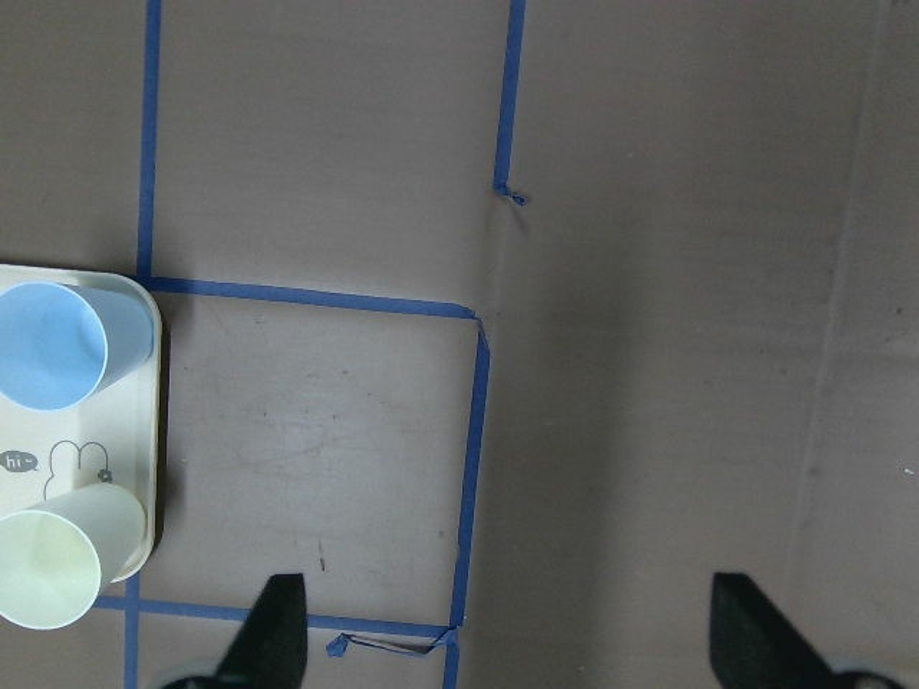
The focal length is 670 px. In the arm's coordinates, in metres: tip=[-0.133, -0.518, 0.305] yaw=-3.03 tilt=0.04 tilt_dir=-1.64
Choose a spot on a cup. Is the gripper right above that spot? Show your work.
Cup: at (72, 338)
Going straight down, the gripper lands at: (481, 393)
Error right in the picture ≈ -0.283 m
Error up in the picture ≈ 0.046 m
Picture right, in the arm's axes = (cos(yaw), sin(yaw)) = (cos(-3.03), sin(-3.03)) = (-0.994, -0.111)
Picture up, in the arm's axes = (-sin(yaw), cos(yaw)) = (0.111, -0.994)
Move = error right * picture right + error up * picture up = -0.283 * (-0.994, -0.111) + 0.046 * (0.111, -0.994) = (0.286, -0.014) m
New position = tip + move = (-0.133, -0.518) + (0.286, -0.014) = (0.153, -0.532) m
Distance to move = sqrt(0.286^2 + (-0.014)^2) = 0.286 m
Lined up (within 0.02 m)? 0.286 >= 0.02, so no
